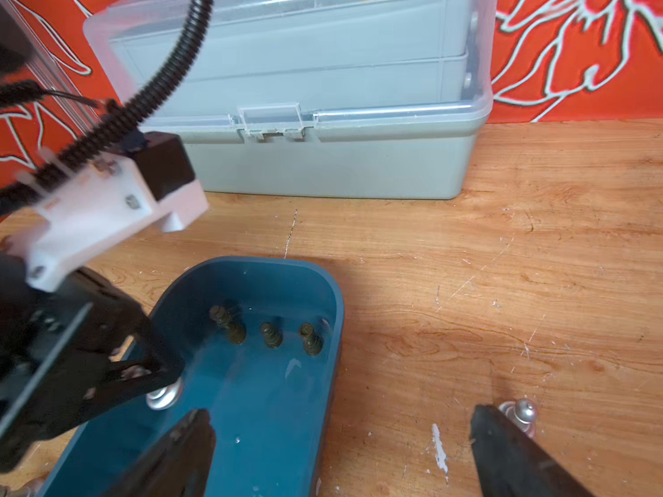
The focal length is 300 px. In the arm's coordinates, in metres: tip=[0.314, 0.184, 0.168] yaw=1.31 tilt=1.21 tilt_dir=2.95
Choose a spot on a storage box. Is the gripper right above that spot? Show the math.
Storage box: at (334, 95)
Going straight down, the gripper lands at: (380, 489)
Error right in the picture ≈ -0.014 m
Error up in the picture ≈ 0.286 m
Picture right, in the arm's axes = (cos(yaw), sin(yaw)) = (cos(1.31), sin(1.31)) = (0.258, 0.966)
Picture up, in the arm's axes = (-sin(yaw), cos(yaw)) = (-0.966, 0.258)
Move = error right * picture right + error up * picture up = -0.014 * (0.258, 0.966) + 0.286 * (-0.966, 0.258) = (-0.280, 0.060) m
Goal = tip + move = (0.314, 0.184) + (-0.280, 0.060) = (0.034, 0.244) m
Length of the move = sqrt((-0.280)^2 + 0.060^2) = 0.286 m
Lined up (within 0.02 m)? 0.286 >= 0.02, so no
